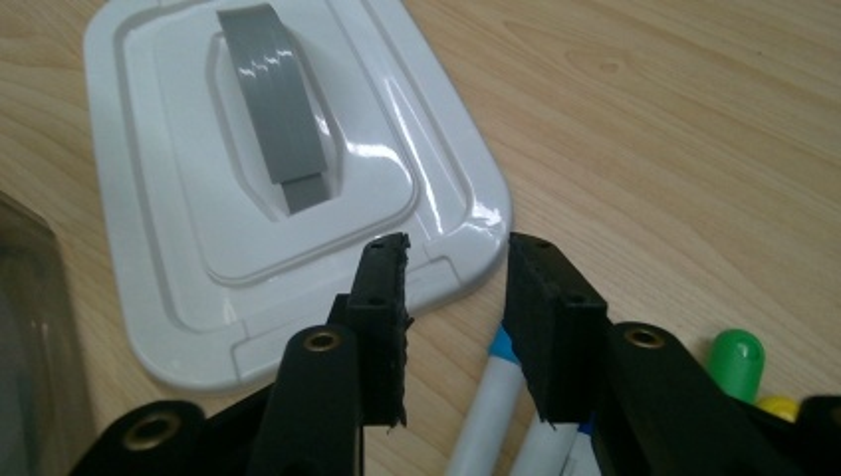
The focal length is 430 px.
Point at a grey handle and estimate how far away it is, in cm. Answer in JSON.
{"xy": [270, 102], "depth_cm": 17.4}
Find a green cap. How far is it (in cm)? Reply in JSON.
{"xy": [740, 361], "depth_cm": 14.9}
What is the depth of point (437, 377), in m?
0.168
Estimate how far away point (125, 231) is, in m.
0.188
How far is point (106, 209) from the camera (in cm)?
19.3
